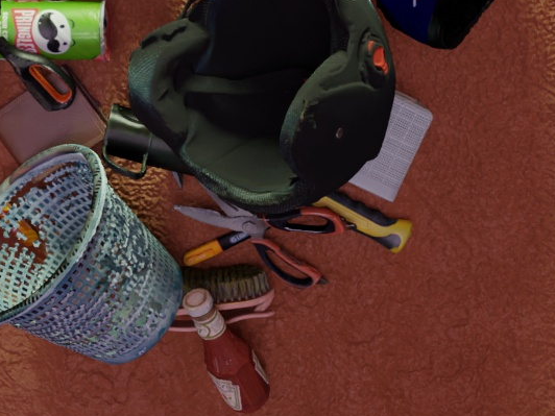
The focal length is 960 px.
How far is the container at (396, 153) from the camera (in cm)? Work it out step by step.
Edge pixels: (415, 99), (371, 194)
Real size parallel to the image plane ≈ 12.0 cm
Size in the image = √((415 − 371)² + (194 − 99)²) = 105 px
Depth = focal length × real size ÷ size in the image = 960 × 12.0 ÷ 105 = 109.7 cm
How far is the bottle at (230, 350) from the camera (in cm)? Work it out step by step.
Edge pixels: (190, 290), (258, 409)
Real size parallel to the image plane ≈ 16.7 cm
Size in the image = √((258 − 190)² + (409 − 290)²) = 137 px
Depth = focal length × real size ÷ size in the image = 960 × 16.7 ÷ 137 = 117.0 cm
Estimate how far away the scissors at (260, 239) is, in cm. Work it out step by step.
Edge pixels: (174, 207), (346, 228)
Real size parallel to the image plane ≈ 20.9 cm
Size in the image = √((346 − 174)² + (228 − 207)²) = 173 px
Depth = focal length × real size ÷ size in the image = 960 × 20.9 ÷ 173 = 116.0 cm
